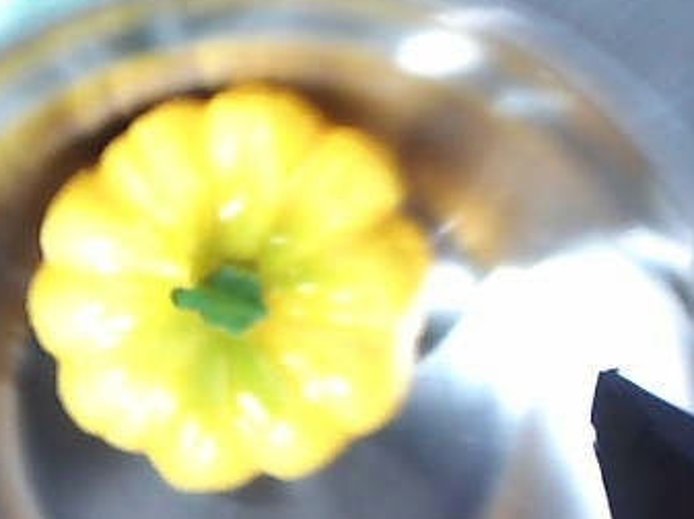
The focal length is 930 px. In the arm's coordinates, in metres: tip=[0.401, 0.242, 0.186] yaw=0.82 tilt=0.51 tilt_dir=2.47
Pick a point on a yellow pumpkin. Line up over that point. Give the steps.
Yellow pumpkin: at (227, 287)
Spot straight below the gripper: (284, 377)
Error right in the picture ≈ -0.011 m
Error up in the picture ≈ 0.016 m
Picture right, in the arm's axes = (cos(yaw), sin(yaw)) = (cos(0.82), sin(0.82)) = (0.682, 0.731)
Picture up, in the arm's axes = (-sin(yaw), cos(yaw)) = (-0.731, 0.682)
Move = error right * picture right + error up * picture up = -0.011 * (0.682, 0.731) + 0.016 * (-0.731, 0.682) = (-0.019, 0.003) m
Target = tip + move = (0.401, 0.242) + (-0.019, 0.003) = (0.382, 0.245) m
Length of the move = sqrt((-0.019)^2 + 0.003^2) = 0.019 m
Already lined up (within 0.02 m)? 0.019 < 0.02, so yes
